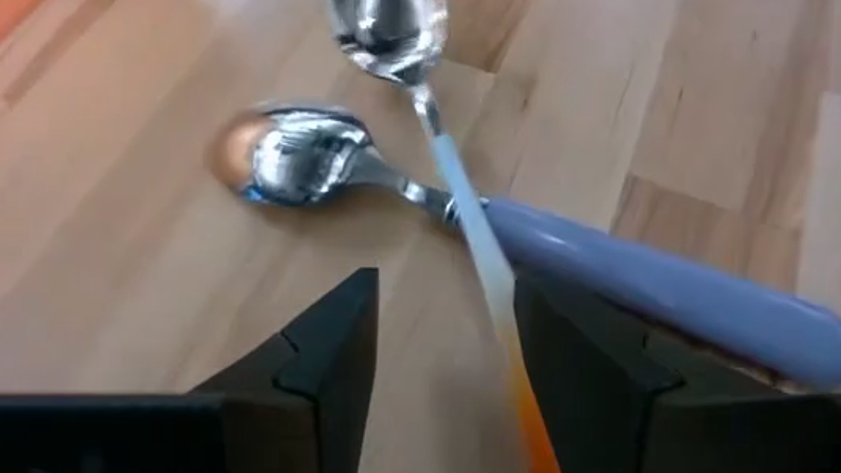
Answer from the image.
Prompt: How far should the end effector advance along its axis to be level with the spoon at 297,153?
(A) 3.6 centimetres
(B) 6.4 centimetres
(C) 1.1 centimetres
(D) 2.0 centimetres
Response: A

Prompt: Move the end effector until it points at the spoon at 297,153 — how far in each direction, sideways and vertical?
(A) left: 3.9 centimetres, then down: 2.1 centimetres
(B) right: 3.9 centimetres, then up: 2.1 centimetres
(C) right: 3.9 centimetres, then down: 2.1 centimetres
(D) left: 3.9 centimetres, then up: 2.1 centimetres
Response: D

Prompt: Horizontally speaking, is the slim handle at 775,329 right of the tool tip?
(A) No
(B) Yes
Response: B

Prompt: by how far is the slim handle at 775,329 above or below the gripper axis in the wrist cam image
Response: Down: 0.7 centimetres.

